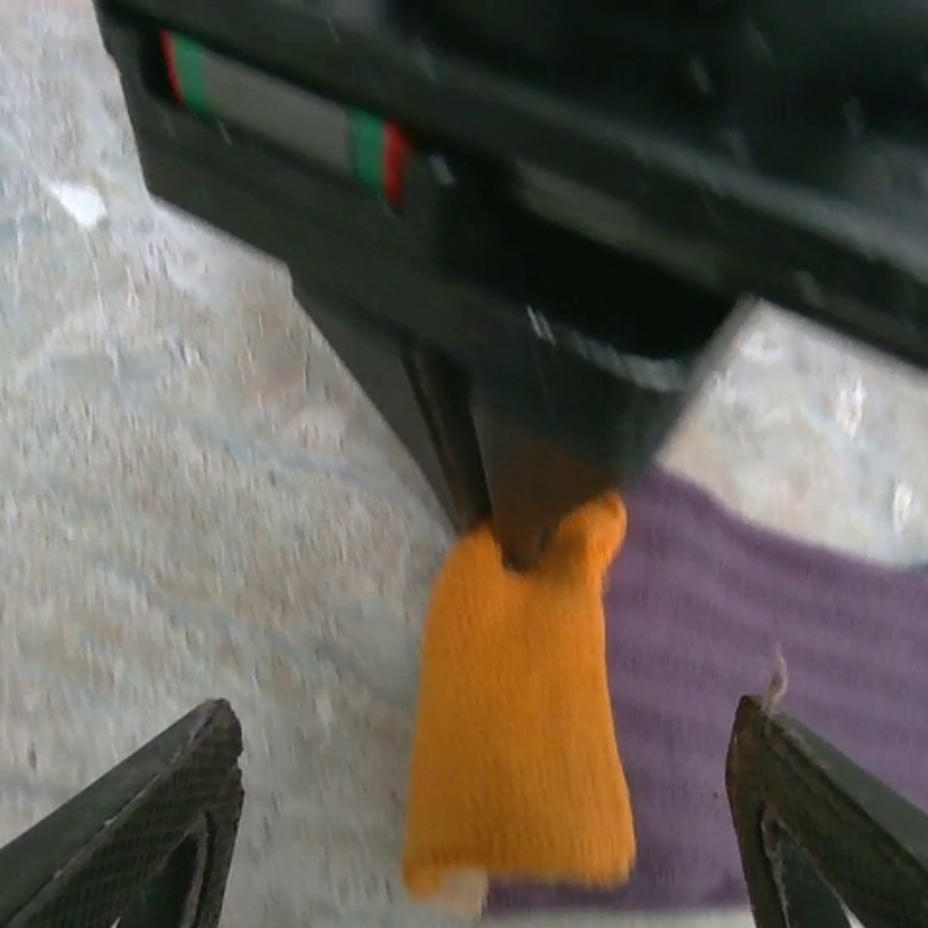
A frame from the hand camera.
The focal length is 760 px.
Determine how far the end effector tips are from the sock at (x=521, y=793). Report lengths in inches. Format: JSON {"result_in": 1.1}
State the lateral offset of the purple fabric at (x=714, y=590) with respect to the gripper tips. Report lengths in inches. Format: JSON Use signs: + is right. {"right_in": 2.1}
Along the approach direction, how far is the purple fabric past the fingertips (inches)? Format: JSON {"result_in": 2.9}
